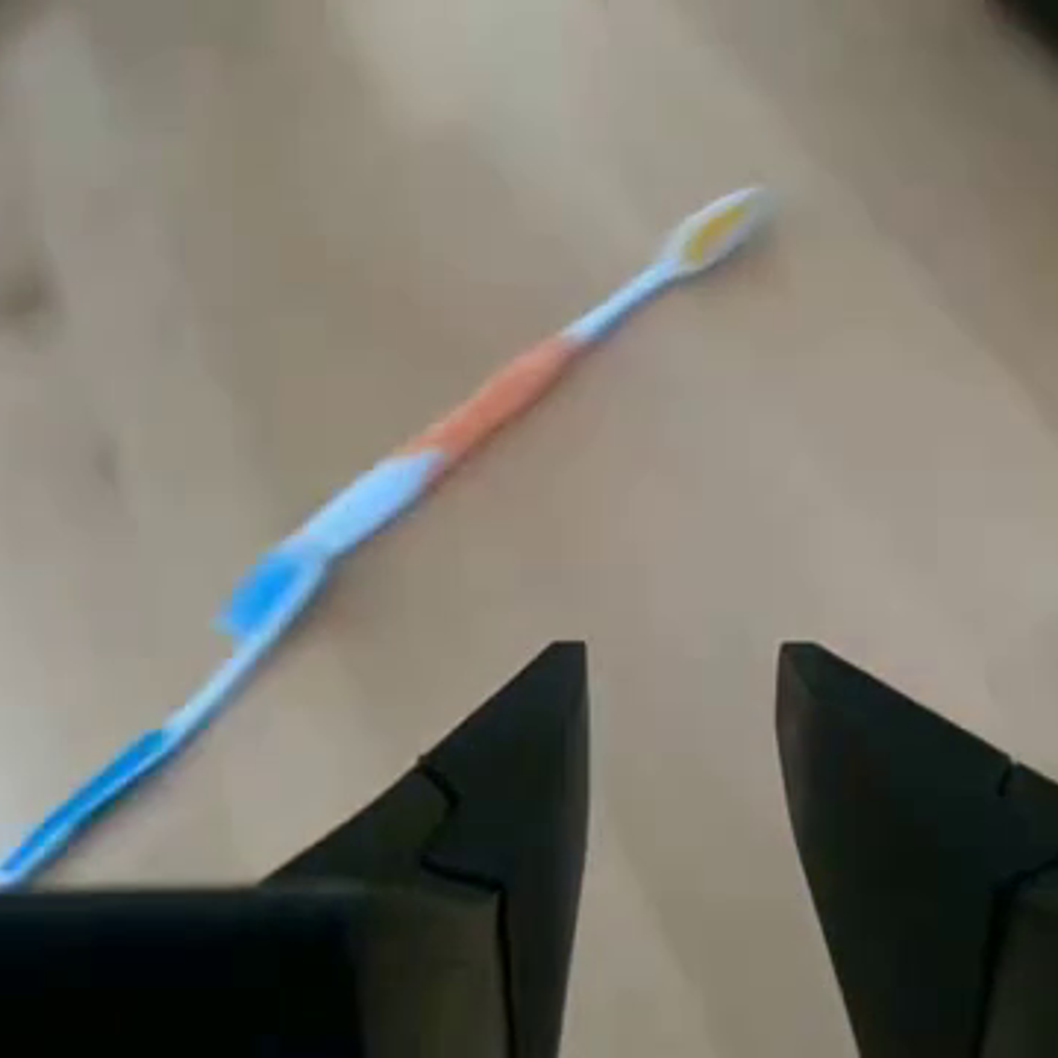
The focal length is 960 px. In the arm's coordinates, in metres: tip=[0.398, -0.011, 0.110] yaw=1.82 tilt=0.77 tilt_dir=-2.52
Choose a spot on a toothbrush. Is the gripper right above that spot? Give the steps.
Toothbrush: at (271, 598)
Going straight down, the gripper lands at: (826, 770)
Error right in the image ≈ -0.145 m
Error up in the image ≈ 0.049 m
Image right, in the arm's axes = (cos(yaw), sin(yaw)) = (cos(1.82), sin(1.82)) = (-0.247, 0.969)
Image up, in the arm's axes = (-sin(yaw), cos(yaw)) = (-0.969, -0.247)
Move = error right × image right + error up × image up = -0.145 × (-0.247, 0.969) + 0.049 × (-0.969, -0.247) = (-0.012, -0.153) m
Goal = tip + move = (0.398, -0.011) + (-0.012, -0.153) = (0.386, -0.164) m
Distance to move = √((-0.012)² + (-0.153)²) = 0.153 m
Lined up (within 0.02 m)? 0.153 ≥ 0.02, so no
